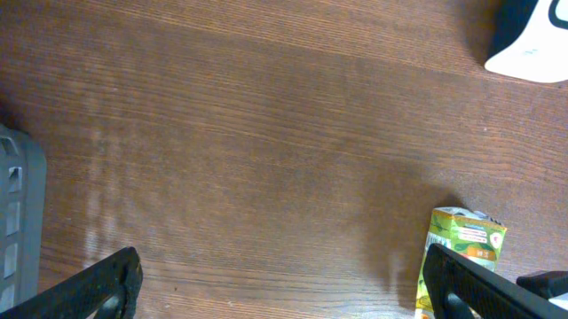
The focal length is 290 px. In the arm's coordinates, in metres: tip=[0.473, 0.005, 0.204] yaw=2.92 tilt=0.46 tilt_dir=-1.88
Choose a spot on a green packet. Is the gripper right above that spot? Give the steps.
Green packet: pixel (464, 229)
Spot straight below the gripper: (275, 192)
Gap right in the image ~ 0.179 m
Gap up in the image ~ -0.030 m
Image right, in the arm's axes = (cos(yaw), sin(yaw)) = (cos(2.92), sin(2.92)) = (-0.976, 0.220)
Image up, in the arm's axes = (-sin(yaw), cos(yaw)) = (-0.220, -0.976)
Move = gap right * image right + gap up * image up = 0.179 * (-0.976, 0.220) + (-0.030) * (-0.220, -0.976) = (-0.168, 0.069) m
Goal = tip + move = (0.473, 0.005) + (-0.168, 0.069) = (0.305, 0.074) m
Length of the move = sqrt((-0.168)**2 + 0.069**2) = 0.182 m
Lined up (within 0.02 m)? 0.182 >= 0.02, so no
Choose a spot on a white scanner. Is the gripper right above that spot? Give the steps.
White scanner: pixel (529, 47)
Spot straight below the gripper: (275, 192)
Gap right in the image ~ 0.233 m
Gap up in the image ~ 0.141 m
Image right, in the arm's axes = (cos(yaw), sin(yaw)) = (cos(2.92), sin(2.92)) = (-0.976, 0.220)
Image up, in the arm's axes = (-sin(yaw), cos(yaw)) = (-0.220, -0.976)
Move = gap right * image right + gap up * image up = 0.233 * (-0.976, 0.220) + 0.141 * (-0.220, -0.976) = (-0.258, -0.086) m
Goal = tip + move = (0.473, 0.005) + (-0.258, -0.086) = (0.215, -0.081) m
Length of the move = sqrt((-0.258)**2 + (-0.086)**2) = 0.272 m
Lined up (within 0.02 m)? 0.272 >= 0.02, so no
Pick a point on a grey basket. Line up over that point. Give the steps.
Grey basket: pixel (22, 159)
Spot straight below the gripper: (275, 192)
Gap right in the image ~ -0.231 m
Gap up in the image ~ 0.034 m
Image right, in the arm's axes = (cos(yaw), sin(yaw)) = (cos(2.92), sin(2.92)) = (-0.976, 0.220)
Image up, in the arm's axes = (-sin(yaw), cos(yaw)) = (-0.220, -0.976)
Move = gap right * image right + gap up * image up = -0.231 * (-0.976, 0.220) + 0.034 * (-0.220, -0.976) = (0.218, -0.084) m
Goal = tip + move = (0.473, 0.005) + (0.218, -0.084) = (0.691, -0.079) m
Length of the move = sqrt(0.218**2 + (-0.084)**2) = 0.234 m
Lined up already (within 0.02 m)? 0.234 >= 0.02, so no
